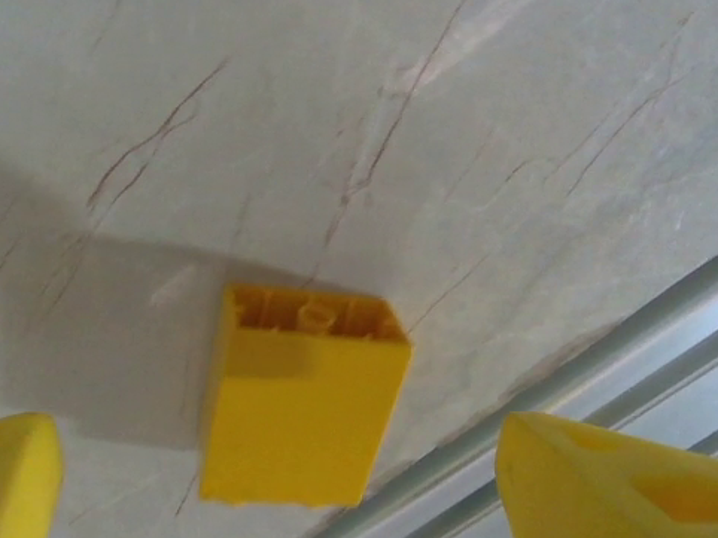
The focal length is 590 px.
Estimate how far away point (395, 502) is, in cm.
13.7
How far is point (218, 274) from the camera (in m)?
0.10
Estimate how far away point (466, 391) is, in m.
0.12
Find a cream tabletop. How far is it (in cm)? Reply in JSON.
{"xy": [522, 42], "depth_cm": 9.4}
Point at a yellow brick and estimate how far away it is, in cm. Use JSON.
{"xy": [298, 395], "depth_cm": 10.0}
